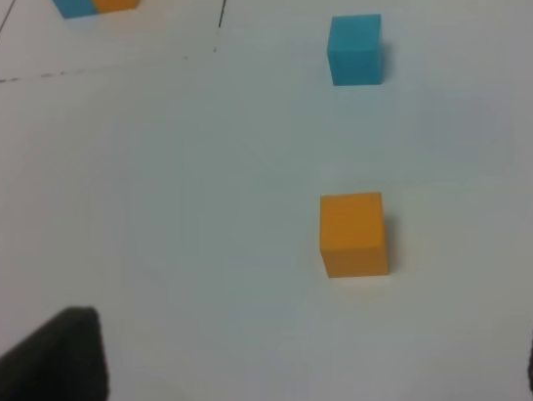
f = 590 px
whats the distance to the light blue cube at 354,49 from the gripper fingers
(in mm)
364 mm
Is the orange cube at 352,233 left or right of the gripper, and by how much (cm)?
Right: 3.6 cm
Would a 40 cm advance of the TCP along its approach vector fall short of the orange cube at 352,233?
Nope
